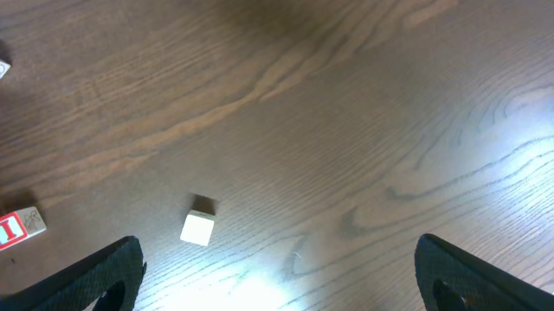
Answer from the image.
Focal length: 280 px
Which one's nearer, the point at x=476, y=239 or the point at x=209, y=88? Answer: The point at x=209, y=88.
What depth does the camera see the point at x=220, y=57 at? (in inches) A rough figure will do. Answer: About 14 inches.
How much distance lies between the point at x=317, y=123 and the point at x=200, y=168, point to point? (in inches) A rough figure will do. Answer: About 6 inches.
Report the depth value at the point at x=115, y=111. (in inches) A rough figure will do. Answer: About 13 inches.
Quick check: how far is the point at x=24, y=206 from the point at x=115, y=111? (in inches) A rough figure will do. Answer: About 6 inches.
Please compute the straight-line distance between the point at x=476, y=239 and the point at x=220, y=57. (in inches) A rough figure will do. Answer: About 17 inches.
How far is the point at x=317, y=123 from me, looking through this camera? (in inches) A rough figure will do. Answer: About 14 inches.
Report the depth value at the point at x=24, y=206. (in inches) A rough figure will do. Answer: About 12 inches.
